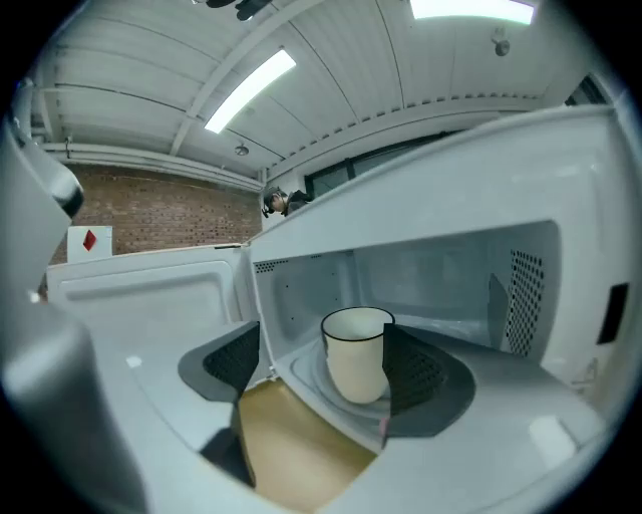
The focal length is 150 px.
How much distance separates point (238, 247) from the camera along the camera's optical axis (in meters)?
0.22

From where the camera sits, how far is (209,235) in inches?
87.70

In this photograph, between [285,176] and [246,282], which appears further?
[285,176]

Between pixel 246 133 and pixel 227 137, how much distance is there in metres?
0.30

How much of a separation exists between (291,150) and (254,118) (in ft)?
3.09

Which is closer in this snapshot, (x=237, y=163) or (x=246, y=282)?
(x=246, y=282)

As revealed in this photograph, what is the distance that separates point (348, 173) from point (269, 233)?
9.099 feet

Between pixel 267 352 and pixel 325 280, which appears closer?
pixel 267 352

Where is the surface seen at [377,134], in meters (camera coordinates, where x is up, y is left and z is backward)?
(1.810, -0.852, -1.882)

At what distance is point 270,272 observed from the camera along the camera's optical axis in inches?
9.71

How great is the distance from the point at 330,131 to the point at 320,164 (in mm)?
622

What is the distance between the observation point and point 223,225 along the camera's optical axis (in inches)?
97.05

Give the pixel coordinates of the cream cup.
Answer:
(356, 351)

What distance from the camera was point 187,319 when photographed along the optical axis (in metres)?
0.17

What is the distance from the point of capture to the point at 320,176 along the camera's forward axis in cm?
281.0

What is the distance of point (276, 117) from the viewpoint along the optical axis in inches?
63.72

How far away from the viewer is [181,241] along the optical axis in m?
1.83

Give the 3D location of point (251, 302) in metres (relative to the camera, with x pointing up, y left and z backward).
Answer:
(-0.082, 0.116, -0.232)
